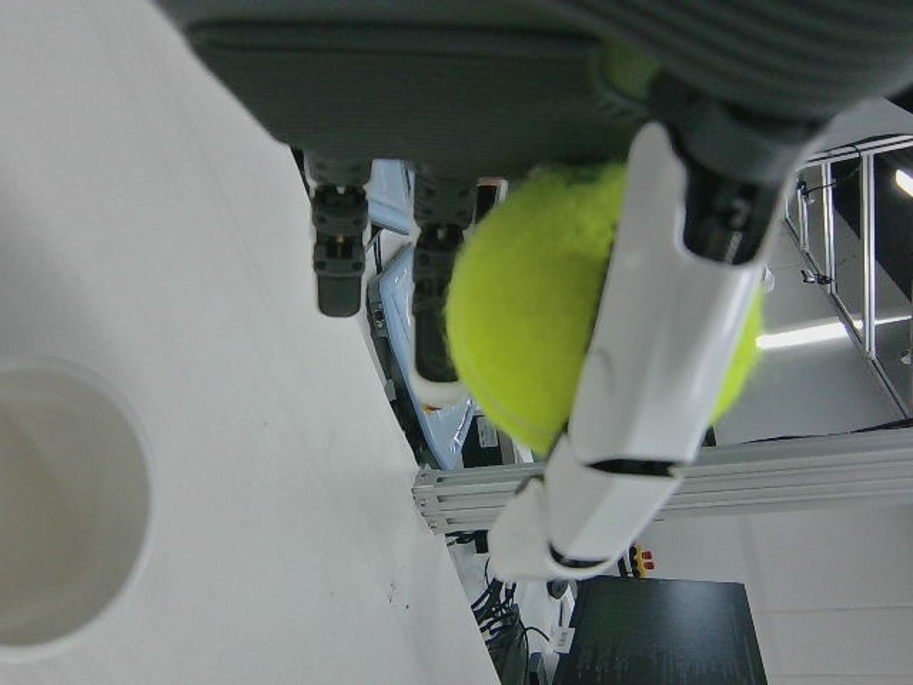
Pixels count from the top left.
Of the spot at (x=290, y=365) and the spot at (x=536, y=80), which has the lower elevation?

The spot at (x=290, y=365)

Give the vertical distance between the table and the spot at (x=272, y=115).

Around 24.3 cm

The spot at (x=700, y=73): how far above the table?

Around 29.8 cm

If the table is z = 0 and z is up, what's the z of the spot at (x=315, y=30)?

Around 25.7 cm

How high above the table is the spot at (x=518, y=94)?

Around 27.7 cm

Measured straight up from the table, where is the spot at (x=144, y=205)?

Around 0.0 cm

